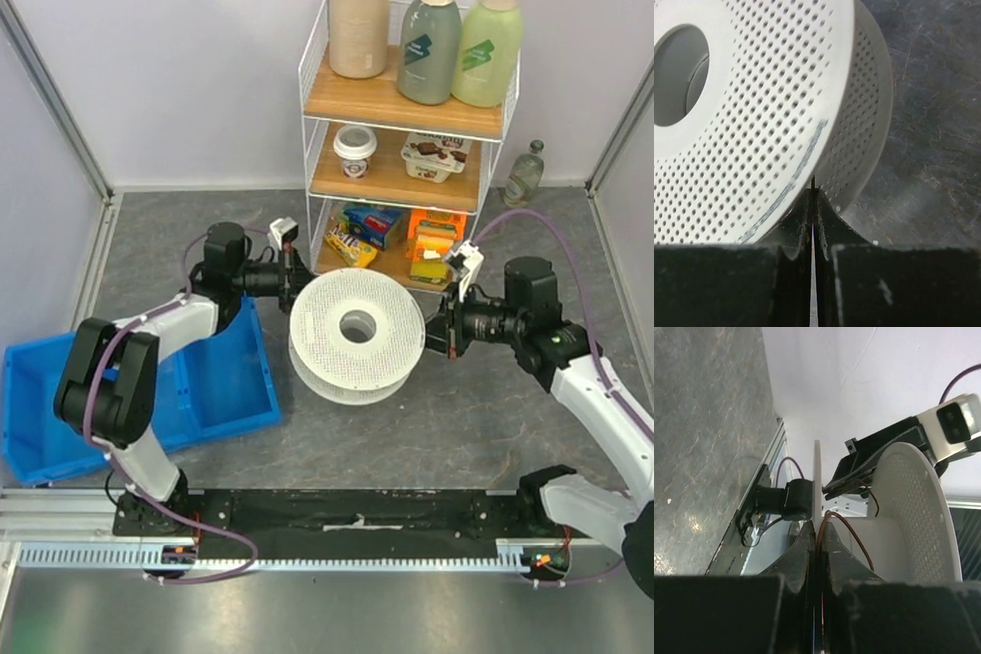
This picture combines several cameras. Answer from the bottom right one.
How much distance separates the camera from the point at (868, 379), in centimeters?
approximately 69.8 cm

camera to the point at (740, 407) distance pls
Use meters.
approximately 0.526 m

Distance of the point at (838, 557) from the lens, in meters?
approximately 0.092 m

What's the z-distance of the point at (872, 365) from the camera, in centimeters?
approximately 67.4 cm

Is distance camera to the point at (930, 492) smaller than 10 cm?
no

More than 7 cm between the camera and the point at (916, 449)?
yes

